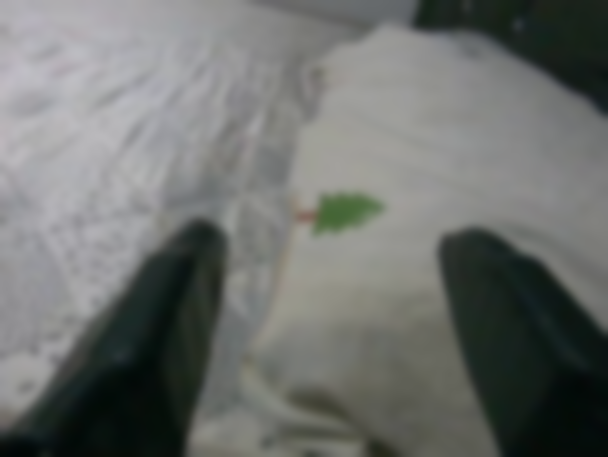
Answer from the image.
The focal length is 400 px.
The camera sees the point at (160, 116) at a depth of 21.9 inches.
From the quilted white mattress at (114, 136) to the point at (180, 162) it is 3.6 inches.
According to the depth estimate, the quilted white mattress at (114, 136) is 19.3 inches from the camera.
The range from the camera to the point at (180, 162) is 18.7 inches.
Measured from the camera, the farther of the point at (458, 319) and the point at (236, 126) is the point at (236, 126).
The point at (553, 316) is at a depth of 2.5 inches.
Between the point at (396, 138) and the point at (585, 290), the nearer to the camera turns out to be the point at (585, 290).
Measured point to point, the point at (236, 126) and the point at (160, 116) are 4.1 inches apart.
